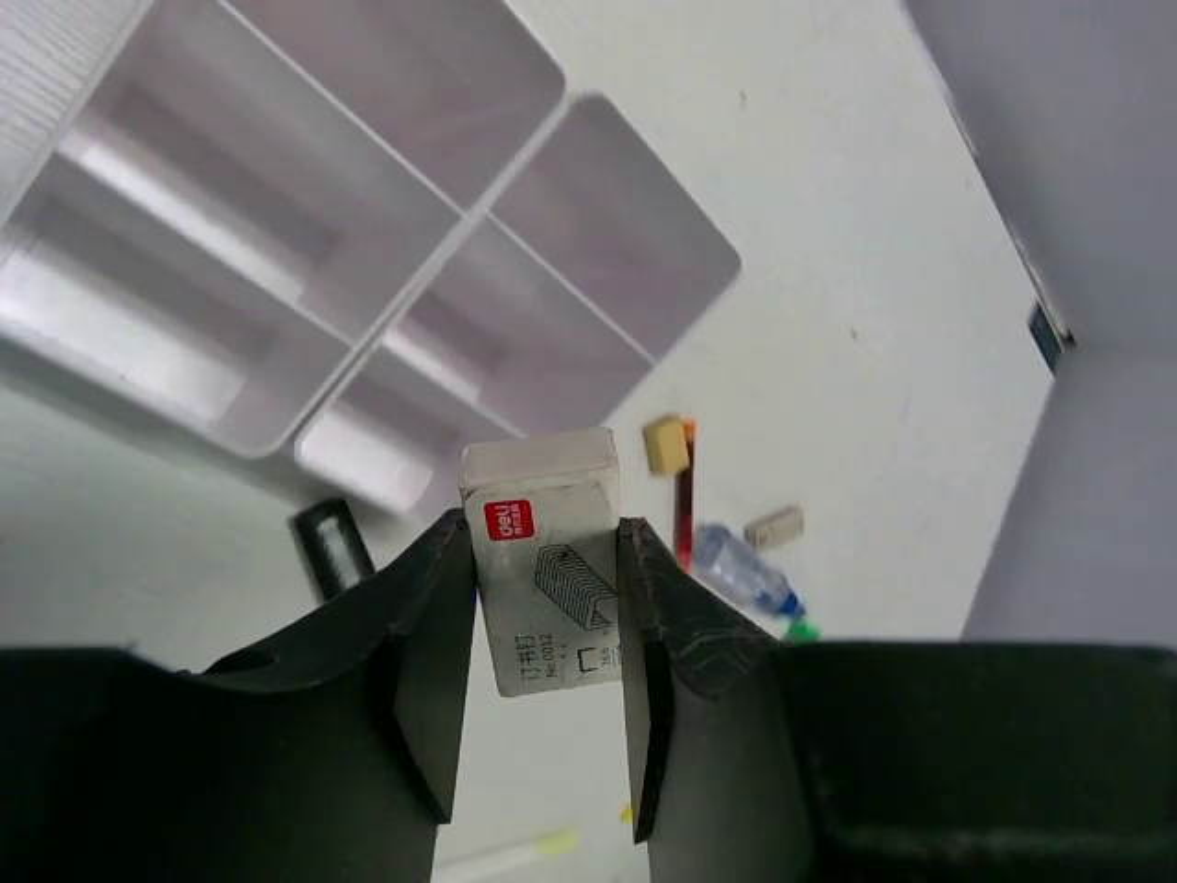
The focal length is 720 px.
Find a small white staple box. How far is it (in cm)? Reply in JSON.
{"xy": [541, 497], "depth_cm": 13.3}
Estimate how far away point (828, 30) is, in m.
0.490
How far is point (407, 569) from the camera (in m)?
0.108
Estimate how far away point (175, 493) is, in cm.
29.2
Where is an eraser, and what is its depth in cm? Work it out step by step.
Position in the image: (668, 455)
Edge pixels: (662, 419), (670, 473)
Span in pixels = √((670 − 662)² + (473 − 419)²) = 55 px
Real span ≈ 3.5 cm
Depth = focal length × real span ÷ span in pixels = 720 × 3.5 ÷ 55 = 45.8 cm
